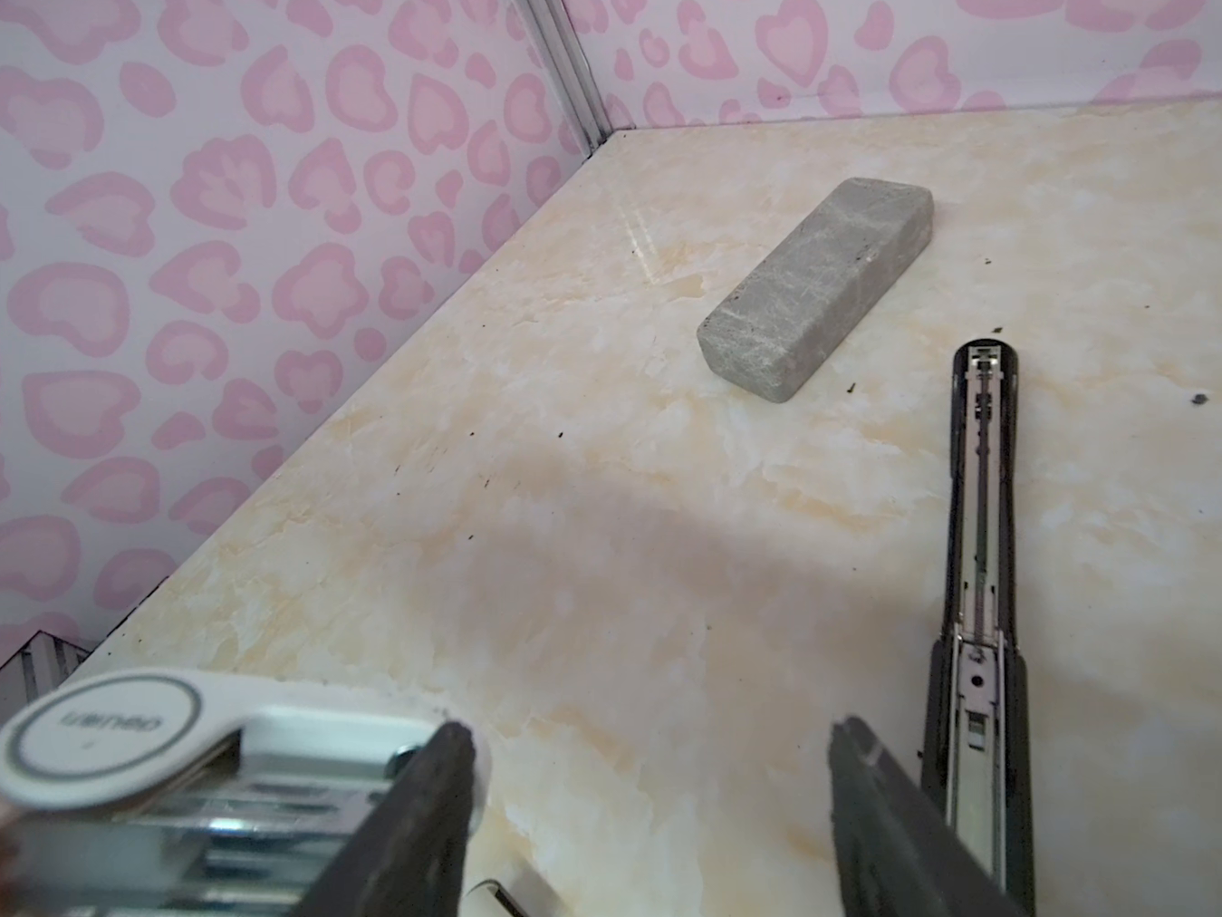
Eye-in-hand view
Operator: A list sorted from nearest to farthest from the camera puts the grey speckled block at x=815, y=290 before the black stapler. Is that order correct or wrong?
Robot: Wrong.
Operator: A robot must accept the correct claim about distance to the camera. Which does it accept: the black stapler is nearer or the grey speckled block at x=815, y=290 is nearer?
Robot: The black stapler is nearer.
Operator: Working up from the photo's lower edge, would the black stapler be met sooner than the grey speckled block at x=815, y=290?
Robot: Yes.
